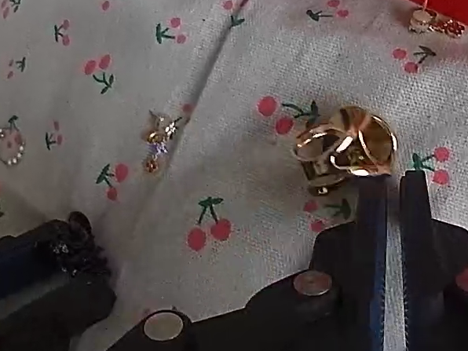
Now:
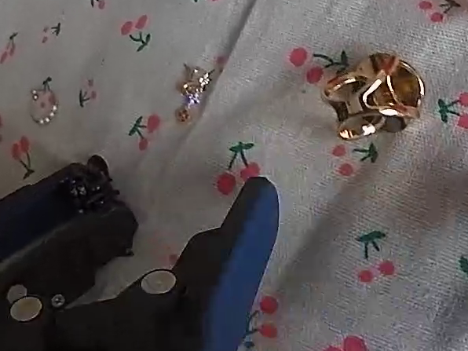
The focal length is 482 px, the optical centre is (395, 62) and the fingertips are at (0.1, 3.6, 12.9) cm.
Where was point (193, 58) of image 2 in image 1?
[159, 105]
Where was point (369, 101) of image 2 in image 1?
[338, 161]
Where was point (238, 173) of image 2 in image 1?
[208, 228]
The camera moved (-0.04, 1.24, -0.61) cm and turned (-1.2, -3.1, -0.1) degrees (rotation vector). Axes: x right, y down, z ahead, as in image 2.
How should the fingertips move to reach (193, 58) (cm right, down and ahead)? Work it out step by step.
In image 1: (159, 105)
Lens distortion: too large to triangulate
Depth by eye ≈ 16.0 cm
Right of the camera ≈ -7.1 cm
Down from the camera ≈ -0.1 cm
From the fingertips = (right, down, depth) − fingertips = (-7.1, -0.1, 16.0) − (0.1, 3.6, 12.9) = (-7.2, -3.7, 3.1) cm
Between the fingers? no
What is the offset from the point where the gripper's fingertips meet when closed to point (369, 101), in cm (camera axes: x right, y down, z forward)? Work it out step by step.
In image 1: (338, 161)
Lens distortion: small
Without the rotation = (338, 161) rotated by (1.2, 3.1, 0.1) degrees = (364, 150)
Parallax in y = 150 − 101 = 49 px
Pixels from centre = 150 − 62 = 88 px
Depth = (focal length × move down − pixels from centre × move ahead) ÷ parallax = (482 × 1.24 − 88 × (-0.61)) ÷ 49 = (597.68 − (-53.68)) ÷ 49 = 651.36 ÷ 49 = 13.3 cm
Right of the camera = (x − centre x) × depth ÷ focal length = (369 − 395) × 13.3 ÷ 482 = -0.7 cm
Down from the camera = (y − centre y) × depth ÷ focal length = (101 − 62) × 13.3 ÷ 482 = 1.1 cm
From the fingertips = (right, down, depth) − fingertips = (-0.7, 1.1, 13.3) − (0.1, 3.6, 12.9) = (-0.8, -2.5, 0.4) cm
Between the fingers? no
